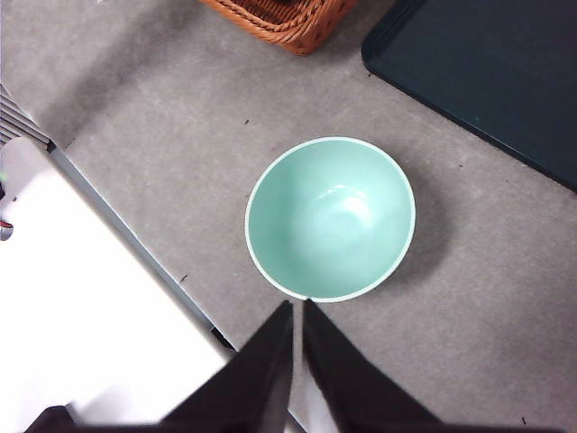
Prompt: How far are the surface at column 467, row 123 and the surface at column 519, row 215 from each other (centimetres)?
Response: about 8.2cm

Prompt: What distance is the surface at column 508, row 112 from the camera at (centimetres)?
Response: about 31.9cm

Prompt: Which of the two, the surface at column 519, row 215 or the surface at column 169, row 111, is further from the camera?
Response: the surface at column 169, row 111

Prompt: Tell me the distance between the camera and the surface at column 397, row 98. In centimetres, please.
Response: about 35.5cm

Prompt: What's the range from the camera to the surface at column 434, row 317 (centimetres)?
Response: about 29.2cm

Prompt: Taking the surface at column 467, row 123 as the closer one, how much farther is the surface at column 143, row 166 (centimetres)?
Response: about 9.1cm

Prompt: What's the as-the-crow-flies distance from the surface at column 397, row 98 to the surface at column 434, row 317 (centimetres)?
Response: about 18.7cm

